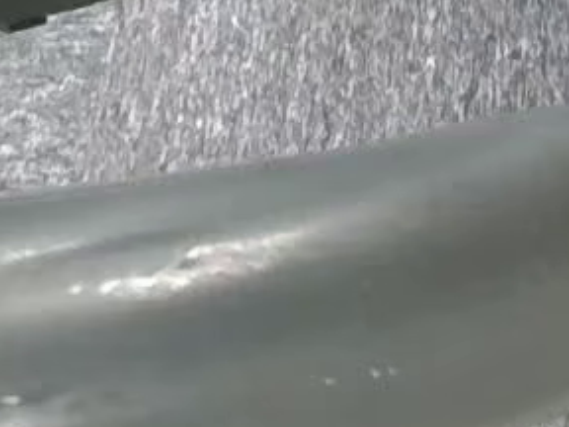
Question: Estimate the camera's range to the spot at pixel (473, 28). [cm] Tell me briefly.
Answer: Measured from the camera, the spot at pixel (473, 28) is 70.3 centimeters away.

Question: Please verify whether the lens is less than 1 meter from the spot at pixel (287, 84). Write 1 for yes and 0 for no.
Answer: 1

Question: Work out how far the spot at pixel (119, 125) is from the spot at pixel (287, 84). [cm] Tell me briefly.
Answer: Going straight from the spot at pixel (119, 125) to the spot at pixel (287, 84) covers 17.8 centimeters.

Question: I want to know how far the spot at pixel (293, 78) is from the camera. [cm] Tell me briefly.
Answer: In camera coordinates, the spot at pixel (293, 78) has a depth of 76.9 centimeters.

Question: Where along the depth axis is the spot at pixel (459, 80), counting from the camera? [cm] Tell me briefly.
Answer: From the lens, the spot at pixel (459, 80) is about 69.7 centimeters away.

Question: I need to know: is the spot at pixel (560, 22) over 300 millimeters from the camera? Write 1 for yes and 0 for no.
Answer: 1

